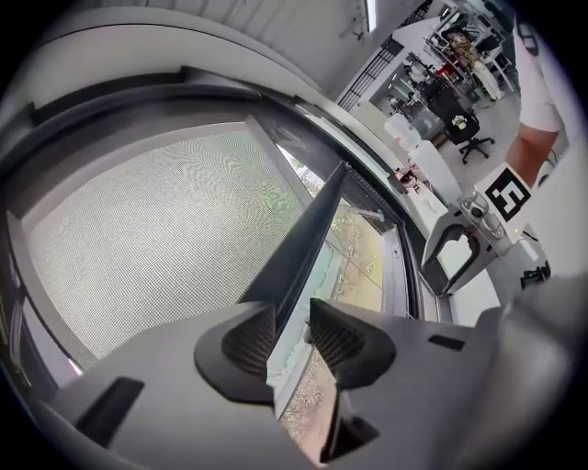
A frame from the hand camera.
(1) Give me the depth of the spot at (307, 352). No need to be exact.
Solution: 36 cm
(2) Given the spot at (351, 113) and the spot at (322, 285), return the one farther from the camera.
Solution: The spot at (351, 113)
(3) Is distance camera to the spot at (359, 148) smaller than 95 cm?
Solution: No
